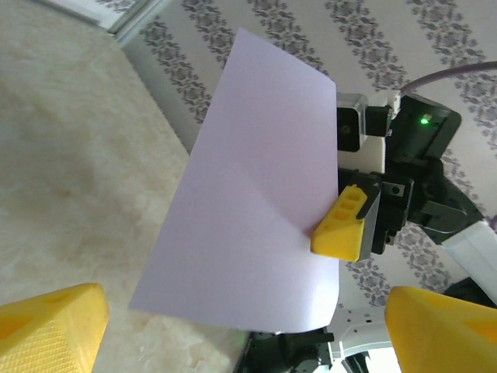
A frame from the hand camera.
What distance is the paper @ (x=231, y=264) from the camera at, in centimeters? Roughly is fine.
The depth is 18 centimetres.
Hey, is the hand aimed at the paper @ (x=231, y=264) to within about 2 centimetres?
no
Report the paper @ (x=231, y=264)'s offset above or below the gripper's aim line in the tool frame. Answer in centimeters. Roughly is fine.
Move 5 centimetres down.
